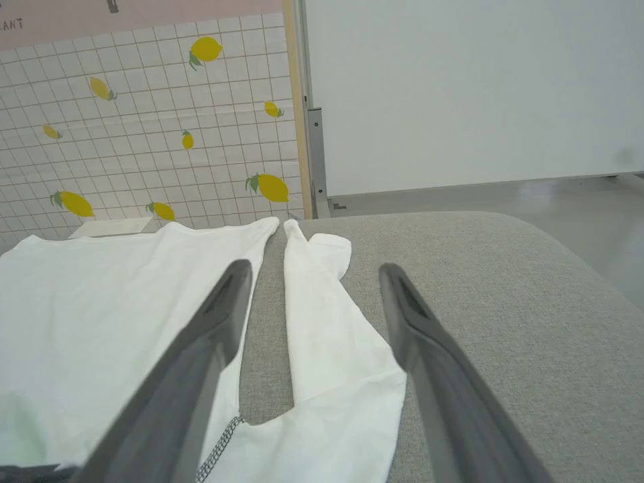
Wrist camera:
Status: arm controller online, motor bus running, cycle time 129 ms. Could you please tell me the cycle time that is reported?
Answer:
The reported cycle time is 129 ms.
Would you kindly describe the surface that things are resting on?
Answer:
They are resting on a grey, speckled surface that looks like a tabletop.
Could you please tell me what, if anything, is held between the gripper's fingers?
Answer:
The gripper's fingers are open and don't appear to be holding anything.
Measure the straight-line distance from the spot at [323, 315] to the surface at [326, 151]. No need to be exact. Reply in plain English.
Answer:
distance from the spot at [323, 315] to the surface at [326, 151] is roughly 86 cm
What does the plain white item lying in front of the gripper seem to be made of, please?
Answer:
It seems to be made of soft fabric.
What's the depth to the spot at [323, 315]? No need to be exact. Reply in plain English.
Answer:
The z-distance from the camera to the spot at [323, 315] is 29 cm.
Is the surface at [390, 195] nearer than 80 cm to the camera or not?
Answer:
no
